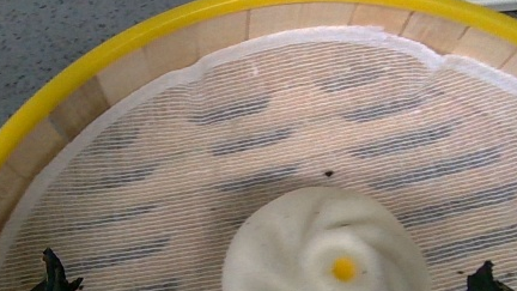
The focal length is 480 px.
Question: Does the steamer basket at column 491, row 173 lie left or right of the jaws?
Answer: right

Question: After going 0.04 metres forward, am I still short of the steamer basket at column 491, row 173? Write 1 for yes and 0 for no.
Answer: 1

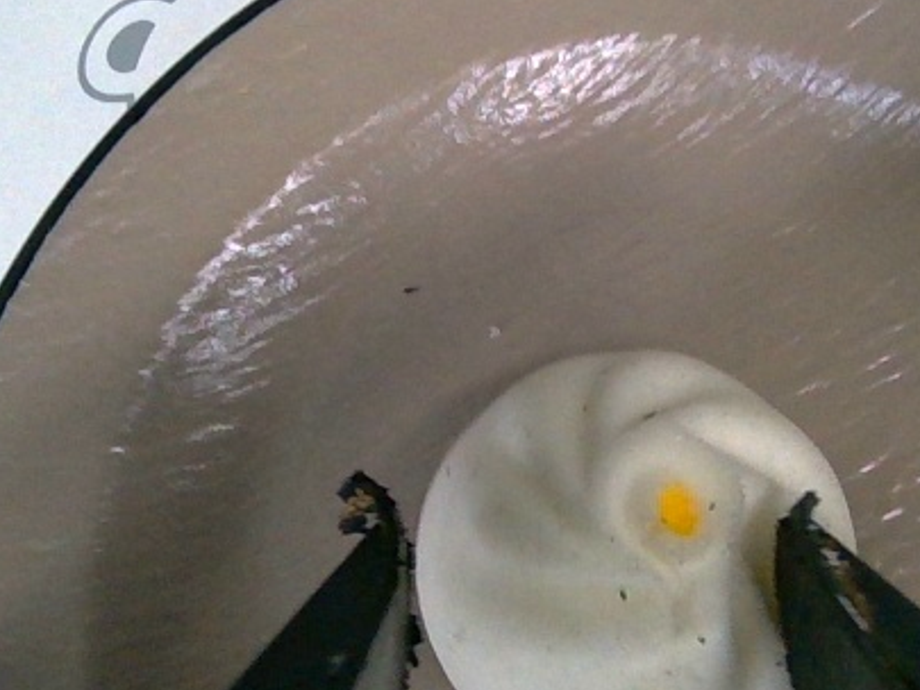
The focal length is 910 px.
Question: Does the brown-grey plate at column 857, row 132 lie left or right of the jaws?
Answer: right

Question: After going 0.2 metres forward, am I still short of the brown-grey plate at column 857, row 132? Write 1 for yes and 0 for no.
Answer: 0

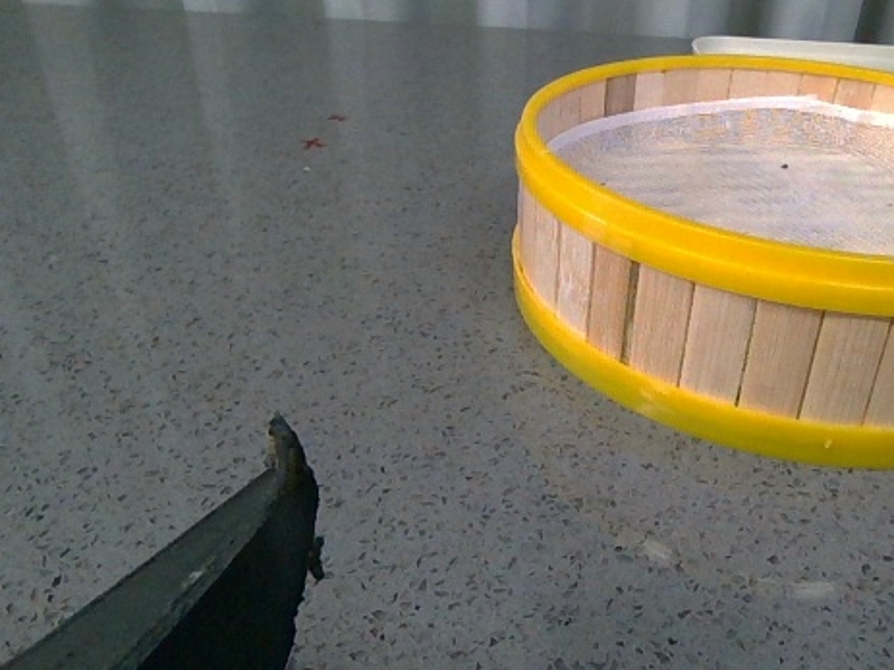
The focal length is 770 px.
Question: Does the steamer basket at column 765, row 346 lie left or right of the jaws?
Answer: right

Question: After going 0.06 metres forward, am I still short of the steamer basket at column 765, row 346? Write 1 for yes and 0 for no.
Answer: 1

